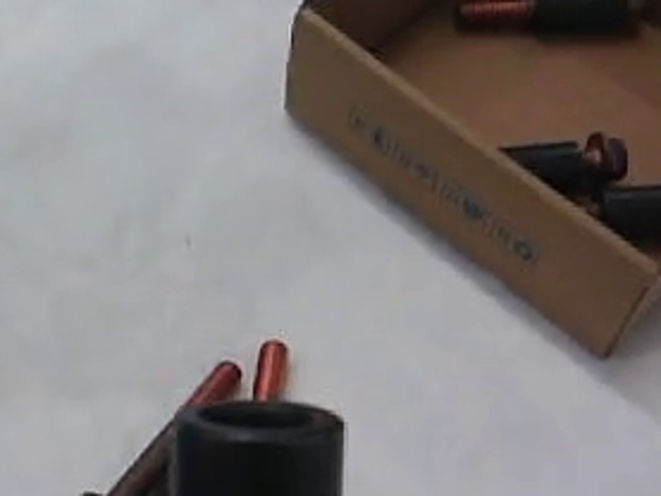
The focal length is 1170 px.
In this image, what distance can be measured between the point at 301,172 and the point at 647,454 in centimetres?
14.6

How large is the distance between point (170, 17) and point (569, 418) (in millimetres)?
208

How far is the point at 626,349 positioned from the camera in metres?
0.39

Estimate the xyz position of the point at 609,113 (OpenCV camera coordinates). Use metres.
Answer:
(0.100, -0.048, 0.432)

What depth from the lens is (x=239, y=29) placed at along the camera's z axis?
0.44m

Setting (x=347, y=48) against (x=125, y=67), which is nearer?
(x=347, y=48)

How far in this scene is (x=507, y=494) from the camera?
0.35 metres

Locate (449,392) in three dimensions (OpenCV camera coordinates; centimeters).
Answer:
(3.7, 4.6, 37.1)

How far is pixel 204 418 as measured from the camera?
0.373 feet

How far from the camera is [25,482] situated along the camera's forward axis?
340 millimetres

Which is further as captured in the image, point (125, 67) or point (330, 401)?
point (125, 67)

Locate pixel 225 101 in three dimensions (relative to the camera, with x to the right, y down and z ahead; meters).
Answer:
(-0.038, -0.053, 0.425)

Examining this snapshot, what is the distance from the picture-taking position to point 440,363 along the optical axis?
0.38 meters

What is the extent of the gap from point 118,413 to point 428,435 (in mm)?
96

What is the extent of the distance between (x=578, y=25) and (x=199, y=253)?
6.76 inches

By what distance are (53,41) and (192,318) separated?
12.8cm

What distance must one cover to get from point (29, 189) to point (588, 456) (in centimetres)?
20.2

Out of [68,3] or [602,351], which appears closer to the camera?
[602,351]

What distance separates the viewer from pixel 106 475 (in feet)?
1.13

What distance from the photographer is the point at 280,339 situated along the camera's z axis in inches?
14.75

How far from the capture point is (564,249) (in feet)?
1.18
